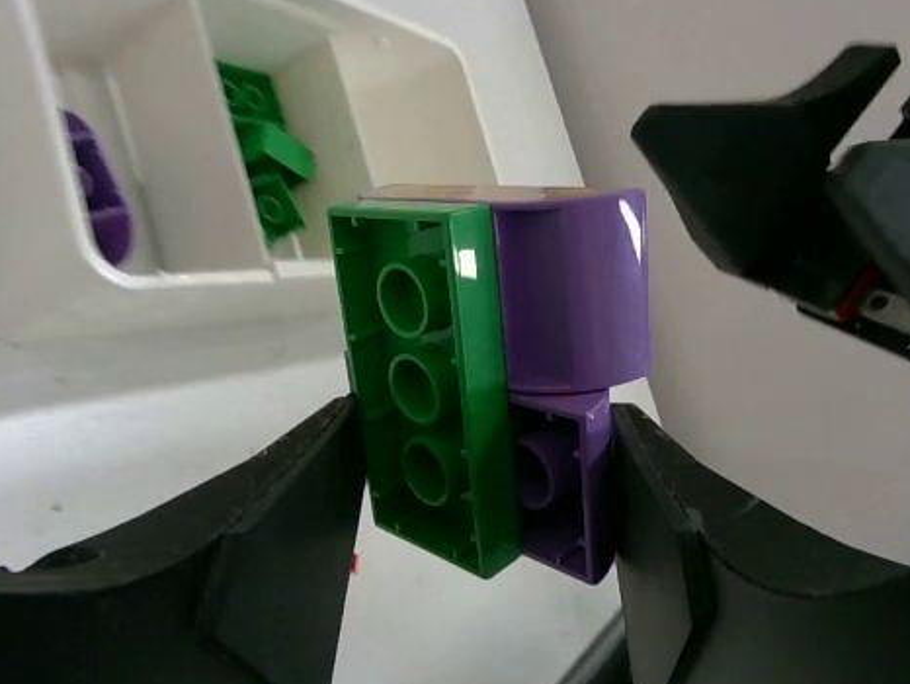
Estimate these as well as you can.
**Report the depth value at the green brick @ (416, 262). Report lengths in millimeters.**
~122 mm.

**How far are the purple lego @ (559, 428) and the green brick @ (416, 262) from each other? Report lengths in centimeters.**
~3.7 cm.

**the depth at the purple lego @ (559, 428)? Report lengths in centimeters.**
~13.0 cm.

